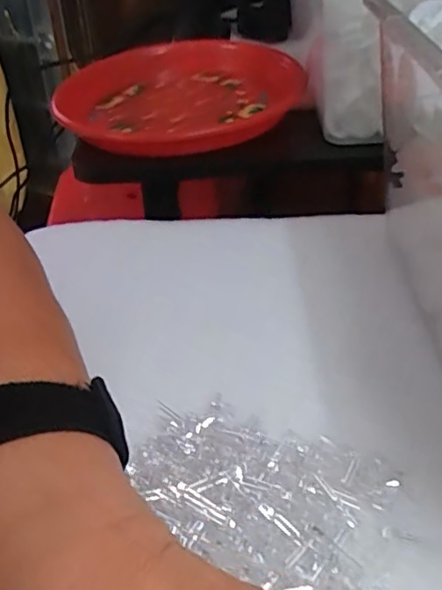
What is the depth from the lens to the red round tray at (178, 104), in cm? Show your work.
Opposite edges: (52, 114), (306, 83)
True size across the line of sight ≈ 25.1 cm
Size in the image = √((306 - 52)² + (114 - 83)²) = 256 px
Focal length ≈ 620 px
Distance from the camera = focal length × true size / size in the image = 620 × 25.1 / 256 = 60.8 cm
